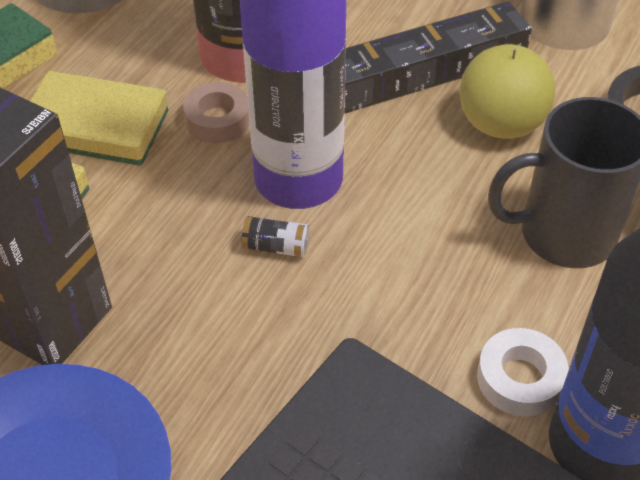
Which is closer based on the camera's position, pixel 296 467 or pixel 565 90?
pixel 296 467

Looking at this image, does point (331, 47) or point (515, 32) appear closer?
point (331, 47)

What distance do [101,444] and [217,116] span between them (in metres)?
0.333

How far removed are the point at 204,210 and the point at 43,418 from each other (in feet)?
0.720

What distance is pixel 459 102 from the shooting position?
92.4 centimetres

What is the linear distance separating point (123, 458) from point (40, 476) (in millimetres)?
56

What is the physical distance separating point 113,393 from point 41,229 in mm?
135

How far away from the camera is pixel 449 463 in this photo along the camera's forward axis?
0.686 m

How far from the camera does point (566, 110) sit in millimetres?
768

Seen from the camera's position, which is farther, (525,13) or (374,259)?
(525,13)

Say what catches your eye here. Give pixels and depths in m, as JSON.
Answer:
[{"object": "box", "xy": [427, 54], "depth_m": 0.907}, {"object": "battery", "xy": [275, 236], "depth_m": 0.796}]

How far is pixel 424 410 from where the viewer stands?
712 millimetres

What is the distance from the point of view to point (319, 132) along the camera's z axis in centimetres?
78.1

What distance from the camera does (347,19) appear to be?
998 mm

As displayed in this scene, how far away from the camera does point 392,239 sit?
32.43 inches

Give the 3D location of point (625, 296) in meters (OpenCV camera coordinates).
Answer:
(0.165, 0.030, 0.550)

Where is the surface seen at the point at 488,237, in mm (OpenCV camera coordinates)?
(136, -2, 825)

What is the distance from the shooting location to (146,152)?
880 millimetres
